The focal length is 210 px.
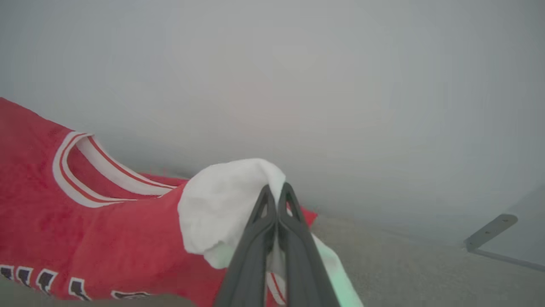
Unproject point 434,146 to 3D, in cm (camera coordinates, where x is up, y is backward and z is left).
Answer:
(1.0, -33.5, -26.2)

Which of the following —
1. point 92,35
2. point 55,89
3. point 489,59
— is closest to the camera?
point 489,59

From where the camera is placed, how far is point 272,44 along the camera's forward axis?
0.939 ft

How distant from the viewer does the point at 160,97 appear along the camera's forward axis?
0.40m

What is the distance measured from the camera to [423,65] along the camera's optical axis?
26.0 cm

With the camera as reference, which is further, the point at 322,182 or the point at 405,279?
the point at 322,182

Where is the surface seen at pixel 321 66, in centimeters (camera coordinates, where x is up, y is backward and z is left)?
(11.9, -29.1, -6.8)

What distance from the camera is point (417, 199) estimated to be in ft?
1.37

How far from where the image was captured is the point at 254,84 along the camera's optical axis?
13.24 inches

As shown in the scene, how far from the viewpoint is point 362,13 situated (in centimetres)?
23.9

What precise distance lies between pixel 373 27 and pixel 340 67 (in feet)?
0.19

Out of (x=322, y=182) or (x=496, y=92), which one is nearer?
(x=496, y=92)

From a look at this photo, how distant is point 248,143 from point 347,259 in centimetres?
26.6

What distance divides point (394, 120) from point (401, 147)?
0.193 feet

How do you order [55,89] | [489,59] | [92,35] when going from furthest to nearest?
[55,89] → [92,35] → [489,59]

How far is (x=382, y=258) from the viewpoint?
0.27 metres

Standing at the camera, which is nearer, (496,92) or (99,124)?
(496,92)

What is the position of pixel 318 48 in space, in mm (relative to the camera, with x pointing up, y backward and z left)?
(137, -277, -62)

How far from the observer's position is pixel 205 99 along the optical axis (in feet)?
1.25

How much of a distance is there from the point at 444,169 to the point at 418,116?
5.01 inches

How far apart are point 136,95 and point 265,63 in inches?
11.02

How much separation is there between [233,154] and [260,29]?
0.846 ft

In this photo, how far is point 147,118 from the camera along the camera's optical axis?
44.8 centimetres
